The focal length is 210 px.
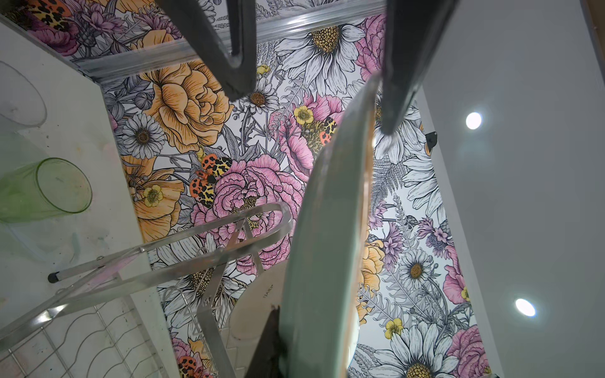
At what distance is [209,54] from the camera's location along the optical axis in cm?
8.0

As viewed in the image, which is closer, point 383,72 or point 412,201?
point 383,72

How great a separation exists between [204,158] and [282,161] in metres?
0.24

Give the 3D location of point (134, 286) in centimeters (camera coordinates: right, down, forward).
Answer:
(-16.8, 8.2, 21.9)

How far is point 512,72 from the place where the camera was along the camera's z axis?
4.498ft

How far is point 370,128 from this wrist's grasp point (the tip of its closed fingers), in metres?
0.08

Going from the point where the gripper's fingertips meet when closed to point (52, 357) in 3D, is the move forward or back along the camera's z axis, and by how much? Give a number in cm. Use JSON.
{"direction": "forward", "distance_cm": 23.2}

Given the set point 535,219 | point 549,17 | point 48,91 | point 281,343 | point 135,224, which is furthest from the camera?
point 535,219

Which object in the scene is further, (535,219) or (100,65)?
(535,219)

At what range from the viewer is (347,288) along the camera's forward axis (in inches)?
2.42

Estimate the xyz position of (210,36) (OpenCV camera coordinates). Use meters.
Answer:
(-0.032, -0.057, 0.078)

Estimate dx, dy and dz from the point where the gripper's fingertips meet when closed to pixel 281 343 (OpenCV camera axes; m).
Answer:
(-0.004, -0.005, -0.022)

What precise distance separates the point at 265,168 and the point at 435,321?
2.396 ft

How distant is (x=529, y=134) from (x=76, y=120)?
7.188ft

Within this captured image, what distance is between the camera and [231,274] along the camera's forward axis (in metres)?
0.65

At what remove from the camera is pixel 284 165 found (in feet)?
2.21

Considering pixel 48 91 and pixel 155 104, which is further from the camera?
pixel 155 104

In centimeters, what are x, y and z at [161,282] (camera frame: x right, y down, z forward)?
(-14.1, 8.0, 22.1)

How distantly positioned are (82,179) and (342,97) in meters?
0.68

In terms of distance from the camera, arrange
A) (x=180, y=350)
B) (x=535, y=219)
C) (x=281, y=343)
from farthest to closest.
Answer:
1. (x=535, y=219)
2. (x=180, y=350)
3. (x=281, y=343)

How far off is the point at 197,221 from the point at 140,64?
0.46m

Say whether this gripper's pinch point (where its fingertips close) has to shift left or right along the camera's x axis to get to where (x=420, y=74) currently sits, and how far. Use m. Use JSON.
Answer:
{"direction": "right", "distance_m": 0.029}

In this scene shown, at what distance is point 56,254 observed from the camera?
372mm

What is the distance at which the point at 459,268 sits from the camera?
0.72 metres

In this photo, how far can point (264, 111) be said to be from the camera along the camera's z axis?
0.67m

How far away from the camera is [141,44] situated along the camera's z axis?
58.6 centimetres

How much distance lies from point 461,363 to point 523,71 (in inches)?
64.53
